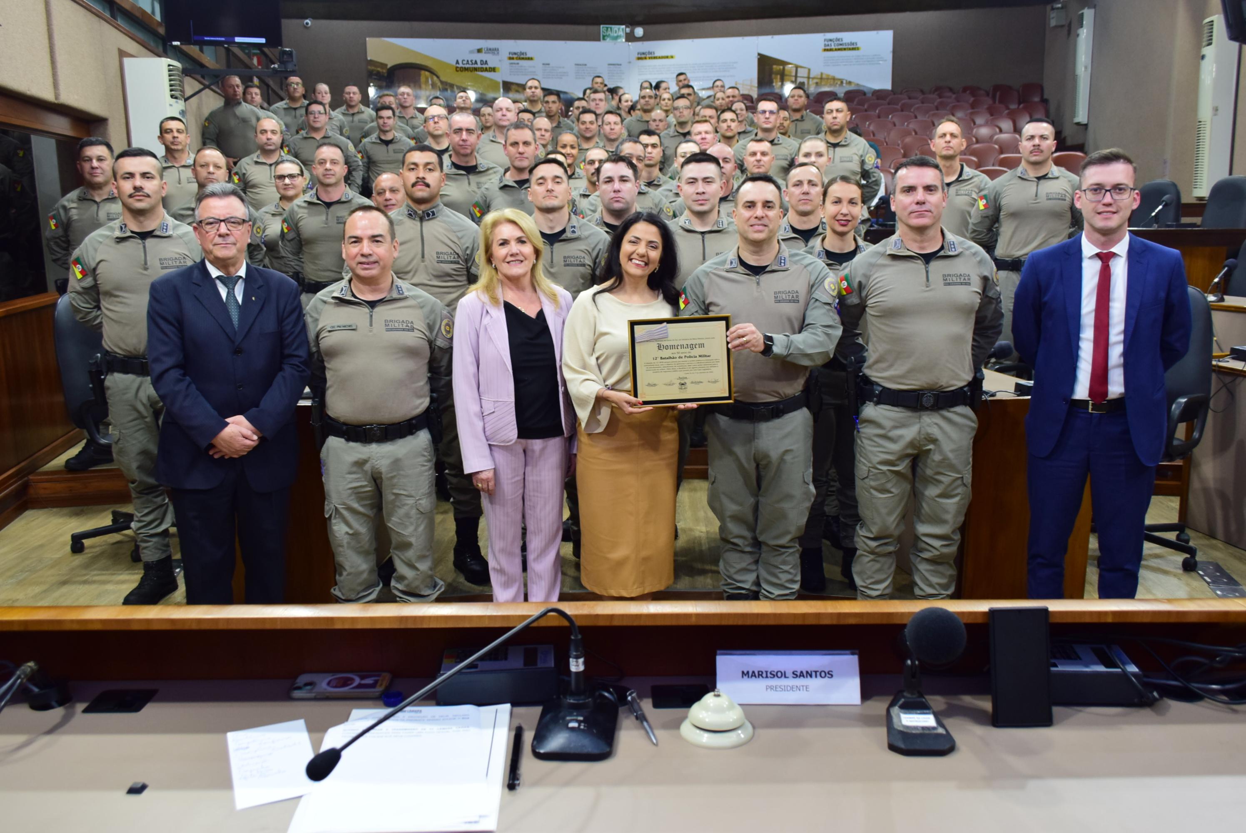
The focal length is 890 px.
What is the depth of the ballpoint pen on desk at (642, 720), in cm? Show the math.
Opposite edges: (628, 689), (654, 745)
Actual span ≈ 9.3 cm
Span in pixels = √((654 - 628)² + (745 - 689)²) = 62 px
Distance from the camera = focal length × actual span / span in pixels = 890 × 9.3 / 62 = 133.5 cm
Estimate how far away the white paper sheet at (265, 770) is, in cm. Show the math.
Opposite edges: (230, 770), (313, 756)
Actual span ≈ 11.8 cm
Span in pixels = √((313 - 230)² + (770 - 756)²) = 84 px
Distance from the camera = focal length × actual span / span in pixels = 890 × 11.8 / 84 = 125.0 cm
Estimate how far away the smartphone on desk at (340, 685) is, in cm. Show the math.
Opposite edges: (292, 686), (388, 685)
Actual span ≈ 15.4 cm
Span in pixels = √((388 - 292)² + (686 - 685)²) = 96 px
Distance from the camera = focal length × actual span / span in pixels = 890 × 15.4 / 96 = 142.8 cm
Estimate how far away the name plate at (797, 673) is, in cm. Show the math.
Opposite edges: (716, 677), (859, 677)
Actual span ≈ 22.3 cm
Span in pixels = 859 - 716 = 143 px
Distance from the camera = focal length × actual span / span in pixels = 890 × 22.3 / 143 = 138.8 cm
